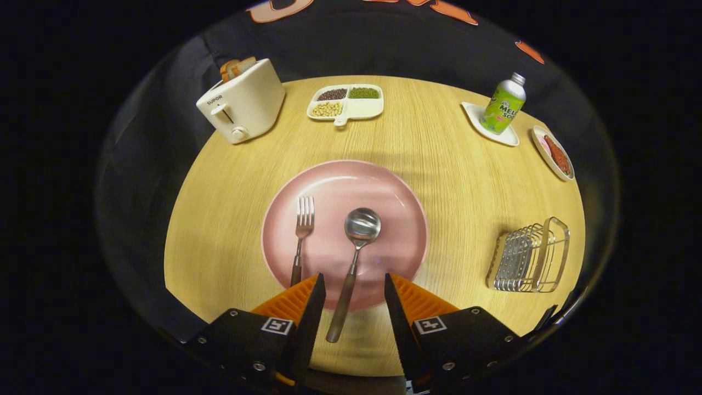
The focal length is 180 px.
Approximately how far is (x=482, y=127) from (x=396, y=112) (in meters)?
0.195

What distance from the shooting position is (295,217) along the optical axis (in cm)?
23.4

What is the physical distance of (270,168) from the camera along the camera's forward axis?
28.3 centimetres

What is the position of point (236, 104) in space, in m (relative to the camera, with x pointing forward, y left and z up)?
(0.212, 0.209, 0.201)

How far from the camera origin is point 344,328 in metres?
0.181

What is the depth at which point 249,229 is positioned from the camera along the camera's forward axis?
24.2 centimetres

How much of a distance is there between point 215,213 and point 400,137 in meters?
0.373

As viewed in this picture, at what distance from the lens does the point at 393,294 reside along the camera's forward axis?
11.4 cm

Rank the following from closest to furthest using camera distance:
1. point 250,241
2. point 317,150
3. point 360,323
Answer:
point 360,323
point 250,241
point 317,150

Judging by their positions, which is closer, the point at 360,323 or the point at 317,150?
the point at 360,323

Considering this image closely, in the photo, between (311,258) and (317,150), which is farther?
(317,150)

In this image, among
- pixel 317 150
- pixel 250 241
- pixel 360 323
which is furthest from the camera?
pixel 317 150

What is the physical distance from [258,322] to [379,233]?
178 mm

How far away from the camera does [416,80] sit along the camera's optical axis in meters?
0.387

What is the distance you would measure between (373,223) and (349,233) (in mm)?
32

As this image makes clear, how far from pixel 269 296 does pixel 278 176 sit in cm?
21.6

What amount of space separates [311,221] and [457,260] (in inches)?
7.97

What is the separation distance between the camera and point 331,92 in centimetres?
36.2

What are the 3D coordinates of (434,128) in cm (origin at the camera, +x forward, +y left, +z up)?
(29.1, -14.9, 16.8)

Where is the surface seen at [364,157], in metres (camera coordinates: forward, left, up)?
(0.273, -0.013, 0.085)

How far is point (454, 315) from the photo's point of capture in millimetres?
67

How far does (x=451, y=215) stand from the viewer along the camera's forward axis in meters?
0.224

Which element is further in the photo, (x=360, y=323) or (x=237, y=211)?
(x=237, y=211)
